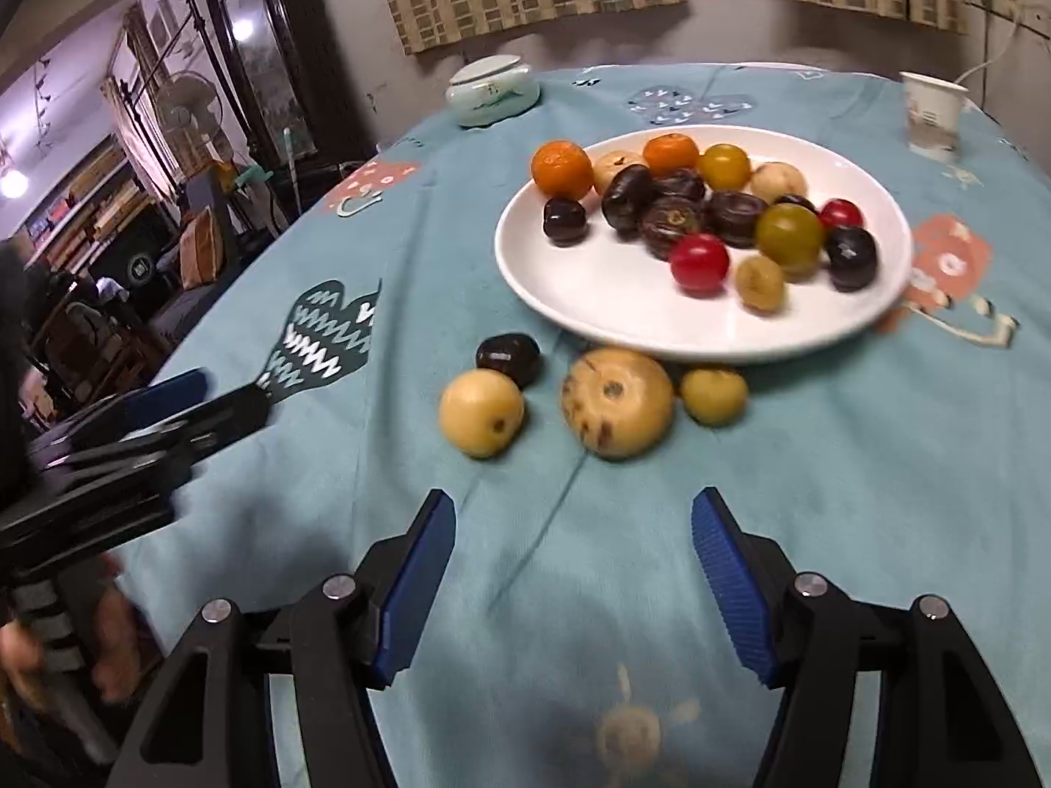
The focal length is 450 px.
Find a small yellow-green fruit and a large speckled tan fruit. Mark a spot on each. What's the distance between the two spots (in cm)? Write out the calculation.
Small yellow-green fruit: pixel (715, 396), depth ~ 17.8 cm
Large speckled tan fruit: pixel (617, 401), depth ~ 17.6 cm
Offset across the image ~ 4.0 cm
Depth offset = 17.8 - 17.6 = 0.2 cm
Total distance = sqrt(offset across the image**2 + depth offset**2) = sqrt(4.0**2 + 0.2**2) = 4.0 cm
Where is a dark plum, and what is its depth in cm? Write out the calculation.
Position in the image: (509, 359)
Opposite edges: (483, 341), (540, 370)
Span in the image = sqrt((540 - 483)**2 + (370 - 341)**2) = 64 px
Actual span ~ 3.3 cm
Distance from the camera = focal length * actual span / span in the image = 450 * 3.3 / 64 = 23.2 cm
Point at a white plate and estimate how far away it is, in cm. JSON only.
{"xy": [583, 298], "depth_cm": 25.1}
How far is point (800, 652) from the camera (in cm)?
5.8
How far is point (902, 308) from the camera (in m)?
0.197
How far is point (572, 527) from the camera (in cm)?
17.4
